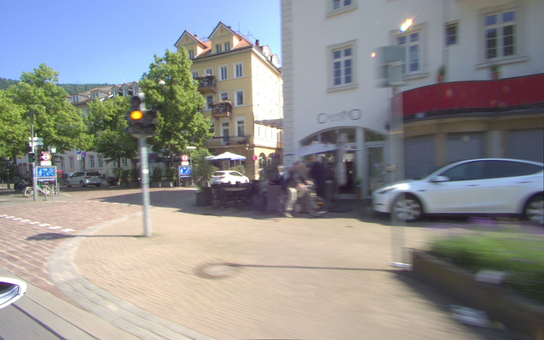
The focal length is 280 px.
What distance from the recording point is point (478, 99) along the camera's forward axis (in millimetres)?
8490

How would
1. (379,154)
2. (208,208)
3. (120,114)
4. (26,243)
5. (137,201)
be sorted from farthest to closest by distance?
(120,114) → (137,201) → (379,154) → (208,208) → (26,243)

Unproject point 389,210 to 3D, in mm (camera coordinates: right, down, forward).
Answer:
(3210, 925, 7650)

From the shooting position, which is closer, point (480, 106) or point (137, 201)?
point (480, 106)

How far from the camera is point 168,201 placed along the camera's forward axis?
13960 millimetres

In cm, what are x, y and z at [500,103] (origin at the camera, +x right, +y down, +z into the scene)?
(695, -211, 848)

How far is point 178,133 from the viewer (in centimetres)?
2401

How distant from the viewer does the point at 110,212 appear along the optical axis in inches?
408

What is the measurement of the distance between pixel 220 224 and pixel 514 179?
7.60 metres

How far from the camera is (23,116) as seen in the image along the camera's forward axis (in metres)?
19.9

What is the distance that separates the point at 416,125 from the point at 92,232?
401 inches

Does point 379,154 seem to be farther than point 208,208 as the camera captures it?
Yes

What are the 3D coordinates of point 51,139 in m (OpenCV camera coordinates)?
(-18.32, -2.86, 23.05)

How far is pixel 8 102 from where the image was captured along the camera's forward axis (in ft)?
60.8

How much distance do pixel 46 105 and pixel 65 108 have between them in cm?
151

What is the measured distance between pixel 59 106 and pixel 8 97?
5515 mm

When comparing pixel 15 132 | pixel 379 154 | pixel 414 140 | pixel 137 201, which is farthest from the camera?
pixel 15 132

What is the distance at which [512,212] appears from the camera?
22.0 feet

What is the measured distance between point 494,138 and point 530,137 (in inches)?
36.3

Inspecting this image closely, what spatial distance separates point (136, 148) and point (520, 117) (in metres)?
29.3

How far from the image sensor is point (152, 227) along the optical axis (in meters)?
7.89

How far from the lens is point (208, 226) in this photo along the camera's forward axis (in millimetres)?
7769

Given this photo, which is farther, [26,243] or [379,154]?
[379,154]
